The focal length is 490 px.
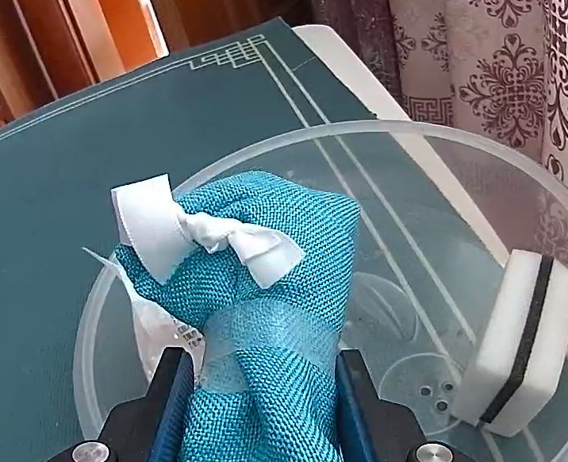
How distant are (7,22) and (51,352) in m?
1.27

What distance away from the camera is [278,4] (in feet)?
2.73

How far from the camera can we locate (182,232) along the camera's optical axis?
0.12m

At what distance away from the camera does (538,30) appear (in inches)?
17.57

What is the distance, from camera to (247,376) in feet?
0.31

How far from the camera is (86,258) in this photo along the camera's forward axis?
0.29 metres

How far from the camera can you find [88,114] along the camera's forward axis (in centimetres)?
45.7

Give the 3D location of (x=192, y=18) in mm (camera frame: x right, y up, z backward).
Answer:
(-116, 274, -580)

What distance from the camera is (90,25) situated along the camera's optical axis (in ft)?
4.37

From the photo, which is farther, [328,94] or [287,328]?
[328,94]

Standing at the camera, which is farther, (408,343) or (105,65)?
(105,65)

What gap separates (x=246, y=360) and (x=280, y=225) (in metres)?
0.04

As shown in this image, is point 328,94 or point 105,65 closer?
point 328,94

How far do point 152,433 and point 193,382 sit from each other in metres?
0.02

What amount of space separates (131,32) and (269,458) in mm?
2362

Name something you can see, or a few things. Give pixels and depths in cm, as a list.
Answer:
- teal woven pouch [266, 379]: 9.2 cm

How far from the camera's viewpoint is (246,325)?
10.4 centimetres

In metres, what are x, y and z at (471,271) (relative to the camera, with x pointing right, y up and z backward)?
(0.088, -0.018, -0.216)
